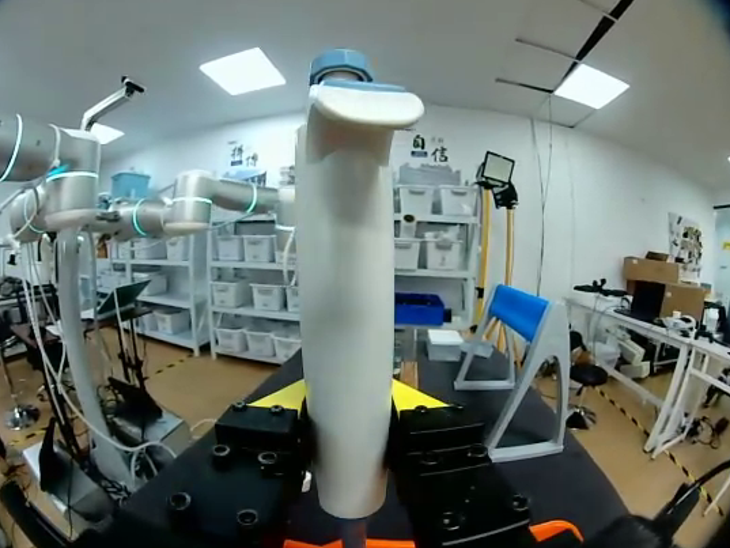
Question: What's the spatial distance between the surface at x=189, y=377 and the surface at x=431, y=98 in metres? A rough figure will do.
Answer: 3.4

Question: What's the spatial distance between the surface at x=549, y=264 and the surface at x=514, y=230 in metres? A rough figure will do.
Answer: 0.5

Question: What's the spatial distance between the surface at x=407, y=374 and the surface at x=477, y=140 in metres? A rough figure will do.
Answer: 2.7

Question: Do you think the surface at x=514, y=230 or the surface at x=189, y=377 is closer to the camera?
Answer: surface at x=189, y=377

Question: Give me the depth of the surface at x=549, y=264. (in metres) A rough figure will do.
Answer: 2.5

